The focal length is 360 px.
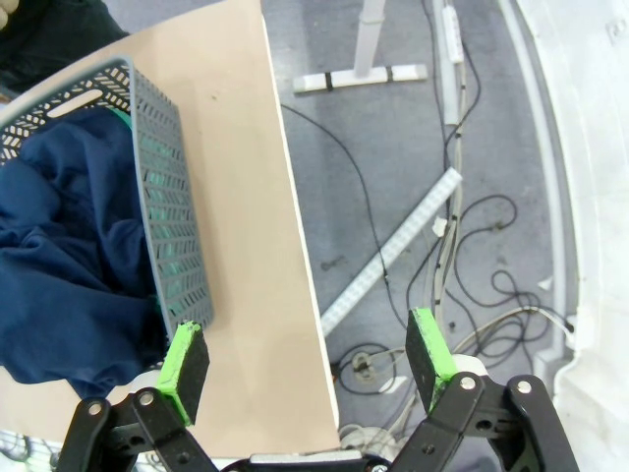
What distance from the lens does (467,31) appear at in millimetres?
1198

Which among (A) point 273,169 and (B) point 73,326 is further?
(A) point 273,169

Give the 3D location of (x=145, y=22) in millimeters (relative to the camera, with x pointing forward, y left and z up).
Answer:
(1250, 746, 989)

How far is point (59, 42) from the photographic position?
0.504 m

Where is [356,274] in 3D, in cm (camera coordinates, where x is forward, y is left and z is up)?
(129.7, -15.5, -11.0)

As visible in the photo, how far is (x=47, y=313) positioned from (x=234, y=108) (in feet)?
0.960

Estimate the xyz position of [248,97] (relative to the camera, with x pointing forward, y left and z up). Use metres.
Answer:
(0.383, 0.075, 0.168)

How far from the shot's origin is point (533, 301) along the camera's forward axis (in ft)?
4.035

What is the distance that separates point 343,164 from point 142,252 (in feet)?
3.502

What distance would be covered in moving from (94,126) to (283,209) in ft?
0.720

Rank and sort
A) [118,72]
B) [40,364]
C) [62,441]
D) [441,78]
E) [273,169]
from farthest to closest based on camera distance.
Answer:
[441,78] → [62,441] → [273,169] → [118,72] → [40,364]

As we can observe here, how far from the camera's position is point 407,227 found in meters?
1.258

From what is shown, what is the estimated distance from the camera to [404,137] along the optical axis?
125.2 centimetres

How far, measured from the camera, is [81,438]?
0.074 m

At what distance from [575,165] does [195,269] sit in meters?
1.340

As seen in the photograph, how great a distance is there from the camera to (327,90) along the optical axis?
1.258 metres

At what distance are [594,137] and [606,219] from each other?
0.933ft

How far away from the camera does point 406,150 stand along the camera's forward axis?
4.117 feet

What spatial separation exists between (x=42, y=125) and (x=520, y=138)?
4.838ft

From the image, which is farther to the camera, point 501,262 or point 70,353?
point 501,262

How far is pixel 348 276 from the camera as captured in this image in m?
1.300

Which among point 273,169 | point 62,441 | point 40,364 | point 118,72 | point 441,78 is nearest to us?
point 40,364

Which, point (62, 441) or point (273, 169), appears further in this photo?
point (62, 441)
